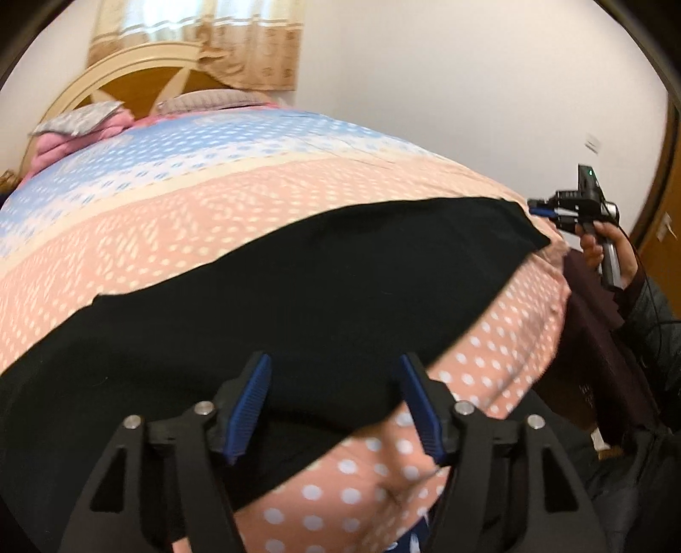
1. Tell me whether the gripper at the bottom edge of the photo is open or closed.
The gripper is open.
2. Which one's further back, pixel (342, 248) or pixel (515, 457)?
pixel (342, 248)
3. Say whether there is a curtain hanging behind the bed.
Yes, a curtain hangs behind the bed.
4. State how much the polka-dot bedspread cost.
I can't tell the bedspread's price from the photo.
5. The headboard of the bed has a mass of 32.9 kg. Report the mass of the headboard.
The headboard has a mass of 32.9 kg.
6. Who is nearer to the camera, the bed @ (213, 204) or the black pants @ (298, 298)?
black pants
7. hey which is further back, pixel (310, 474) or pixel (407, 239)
pixel (407, 239)
